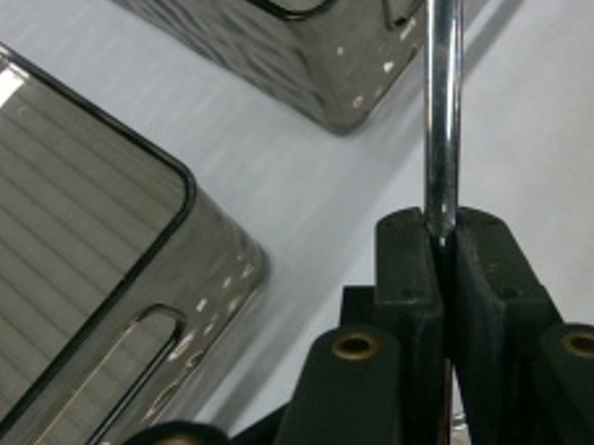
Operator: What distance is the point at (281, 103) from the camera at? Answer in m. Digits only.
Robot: 0.247
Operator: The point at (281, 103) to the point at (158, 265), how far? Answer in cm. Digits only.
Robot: 11.4
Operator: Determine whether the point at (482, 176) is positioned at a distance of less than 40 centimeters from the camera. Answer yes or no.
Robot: Yes.
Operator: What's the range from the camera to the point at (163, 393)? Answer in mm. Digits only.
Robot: 205
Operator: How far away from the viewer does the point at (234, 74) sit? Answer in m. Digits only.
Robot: 0.257
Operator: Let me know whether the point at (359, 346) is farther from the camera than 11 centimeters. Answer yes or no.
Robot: No.
